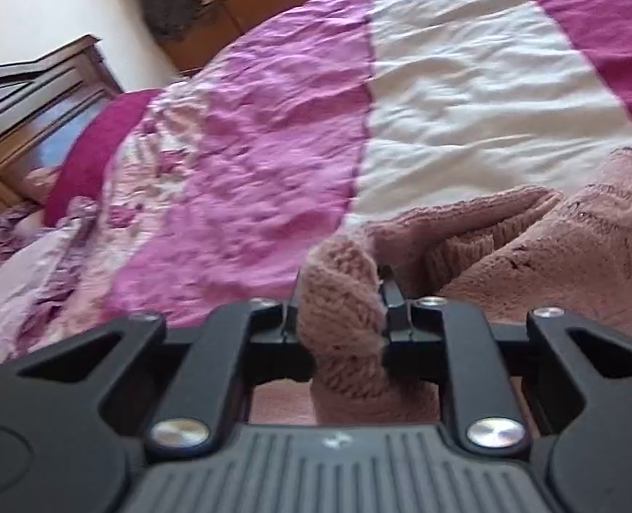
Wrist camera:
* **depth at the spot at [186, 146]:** 1.12 m.
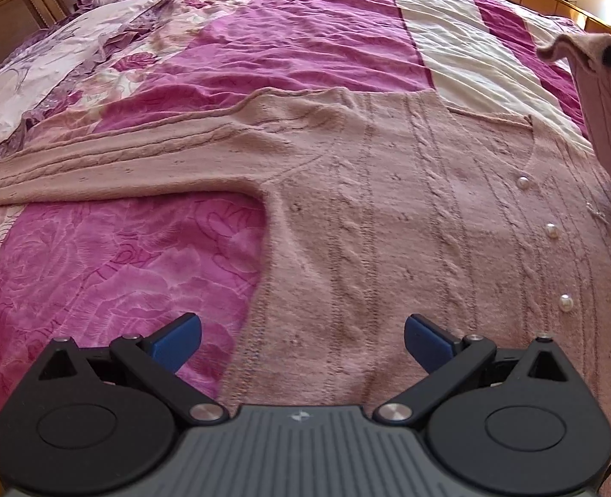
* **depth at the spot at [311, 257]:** 0.21 m.
